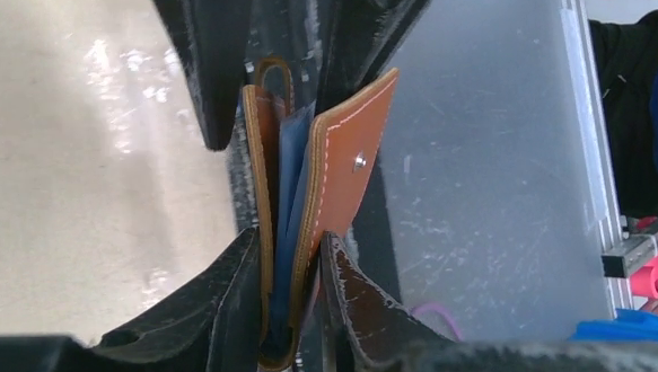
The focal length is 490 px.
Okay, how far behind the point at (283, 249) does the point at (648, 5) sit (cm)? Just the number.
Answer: 84.6
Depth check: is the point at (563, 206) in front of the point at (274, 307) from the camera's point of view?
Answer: No
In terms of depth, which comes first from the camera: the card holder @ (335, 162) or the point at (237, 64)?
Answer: card holder @ (335, 162)
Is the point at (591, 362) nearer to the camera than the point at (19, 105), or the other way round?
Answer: point at (591, 362)
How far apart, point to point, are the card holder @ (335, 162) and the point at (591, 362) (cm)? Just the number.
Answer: 9.8
